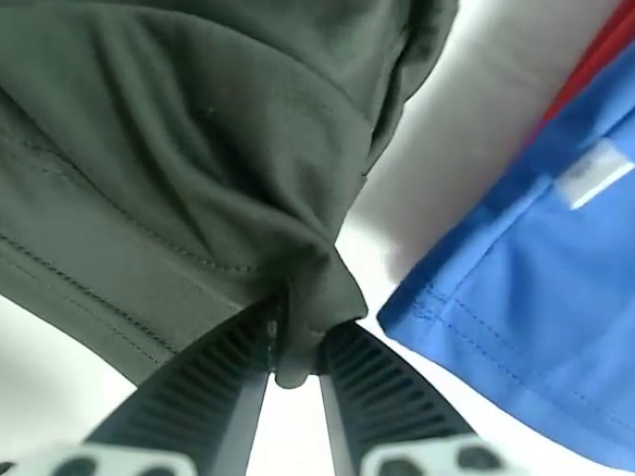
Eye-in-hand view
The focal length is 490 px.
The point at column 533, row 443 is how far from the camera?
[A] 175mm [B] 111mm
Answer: A
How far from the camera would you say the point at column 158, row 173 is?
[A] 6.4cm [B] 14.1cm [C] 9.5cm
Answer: B
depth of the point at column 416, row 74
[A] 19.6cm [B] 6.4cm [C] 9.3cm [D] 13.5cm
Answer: D
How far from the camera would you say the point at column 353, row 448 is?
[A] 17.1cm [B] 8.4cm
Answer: B
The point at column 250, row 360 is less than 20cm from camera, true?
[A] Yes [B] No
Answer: A
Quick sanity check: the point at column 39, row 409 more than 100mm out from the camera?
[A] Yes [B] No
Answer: A
